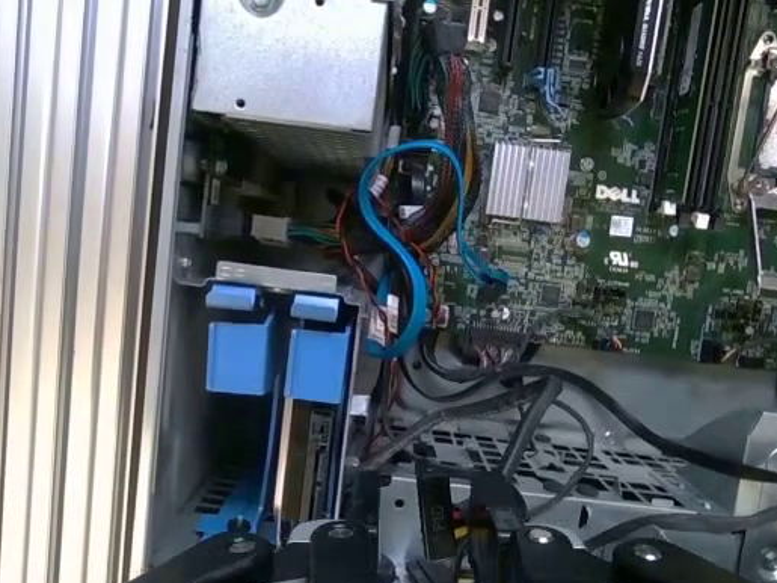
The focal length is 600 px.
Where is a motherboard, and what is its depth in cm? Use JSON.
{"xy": [684, 227], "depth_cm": 34.5}
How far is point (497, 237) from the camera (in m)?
0.346
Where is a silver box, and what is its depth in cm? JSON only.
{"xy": [291, 67], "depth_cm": 19.9}
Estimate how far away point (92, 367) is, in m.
0.379
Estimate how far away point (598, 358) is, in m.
0.366
